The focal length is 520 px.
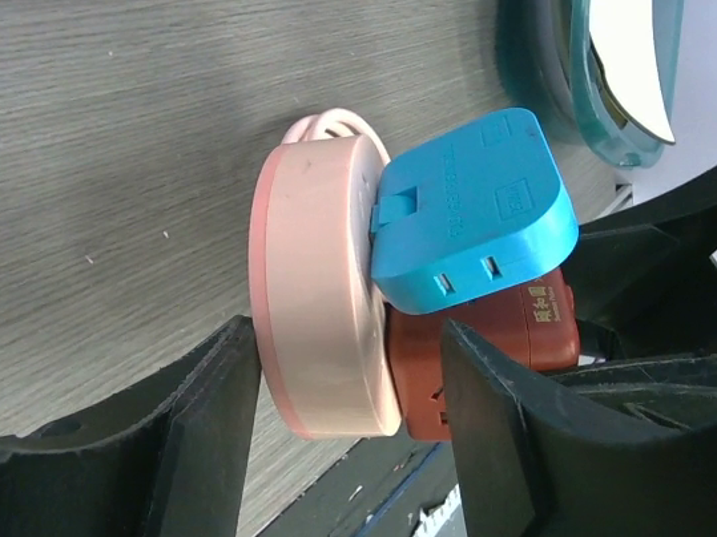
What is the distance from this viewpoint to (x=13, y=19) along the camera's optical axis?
0.617ft

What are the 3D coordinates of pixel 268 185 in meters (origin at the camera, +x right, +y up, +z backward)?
(-0.025, 0.023, -0.143)

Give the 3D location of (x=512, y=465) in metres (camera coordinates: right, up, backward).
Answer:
(0.024, -0.031, -0.082)

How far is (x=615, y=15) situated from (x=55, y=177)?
48.5 cm

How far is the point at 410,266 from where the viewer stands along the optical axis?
0.13 m

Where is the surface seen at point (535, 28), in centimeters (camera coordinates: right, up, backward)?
(14.3, 19.4, -41.6)

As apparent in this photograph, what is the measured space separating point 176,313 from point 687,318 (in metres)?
0.22

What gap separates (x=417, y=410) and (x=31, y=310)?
0.15 meters

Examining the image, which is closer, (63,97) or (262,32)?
(63,97)

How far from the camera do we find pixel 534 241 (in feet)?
0.41

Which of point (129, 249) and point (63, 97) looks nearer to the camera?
point (63, 97)

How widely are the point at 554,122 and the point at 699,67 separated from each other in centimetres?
28.1

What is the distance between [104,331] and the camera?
21.9cm

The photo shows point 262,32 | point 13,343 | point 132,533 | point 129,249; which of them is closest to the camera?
point 132,533

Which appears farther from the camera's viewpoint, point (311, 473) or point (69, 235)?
point (311, 473)

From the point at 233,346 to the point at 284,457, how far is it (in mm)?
200

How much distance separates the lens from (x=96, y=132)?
211 mm

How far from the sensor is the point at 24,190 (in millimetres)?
194

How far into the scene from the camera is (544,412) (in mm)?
79

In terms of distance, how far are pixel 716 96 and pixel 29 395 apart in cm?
73.2

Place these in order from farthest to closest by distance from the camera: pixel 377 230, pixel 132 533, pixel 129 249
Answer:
1. pixel 129 249
2. pixel 377 230
3. pixel 132 533

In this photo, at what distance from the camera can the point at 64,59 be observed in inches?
7.90

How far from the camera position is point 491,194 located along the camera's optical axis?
0.452 feet
